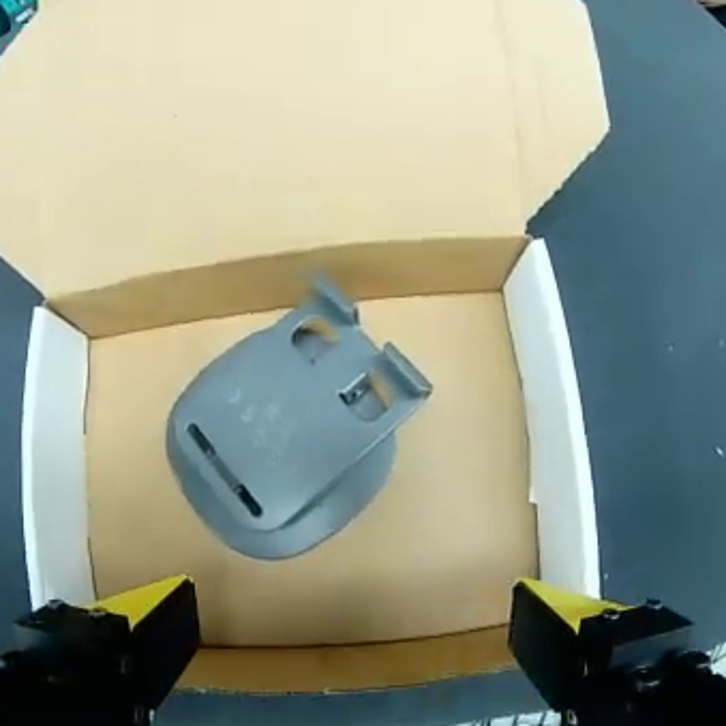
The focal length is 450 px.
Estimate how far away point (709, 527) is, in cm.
15.9
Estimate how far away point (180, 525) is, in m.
0.166
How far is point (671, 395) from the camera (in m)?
0.170
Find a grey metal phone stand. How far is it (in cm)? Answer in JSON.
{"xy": [283, 429], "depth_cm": 15.2}
